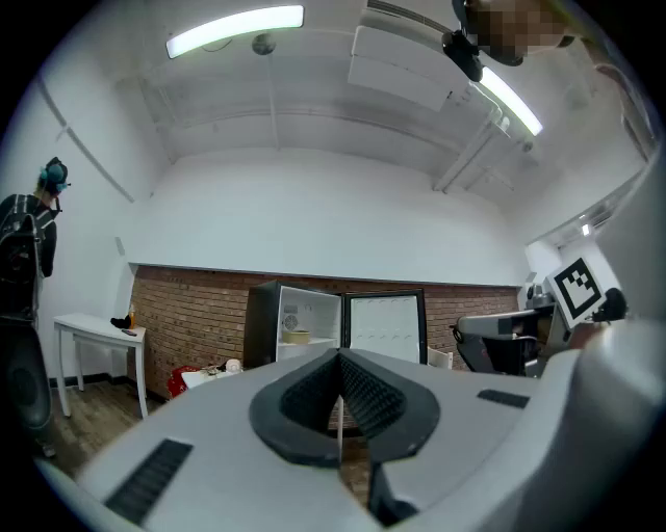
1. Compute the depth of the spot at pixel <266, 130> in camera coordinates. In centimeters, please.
144.8
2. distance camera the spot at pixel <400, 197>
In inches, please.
65.8
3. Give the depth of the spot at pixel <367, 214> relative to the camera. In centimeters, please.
152.2
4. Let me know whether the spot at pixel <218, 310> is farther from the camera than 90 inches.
No
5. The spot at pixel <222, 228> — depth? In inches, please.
49.8
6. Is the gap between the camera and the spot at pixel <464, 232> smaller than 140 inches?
Yes
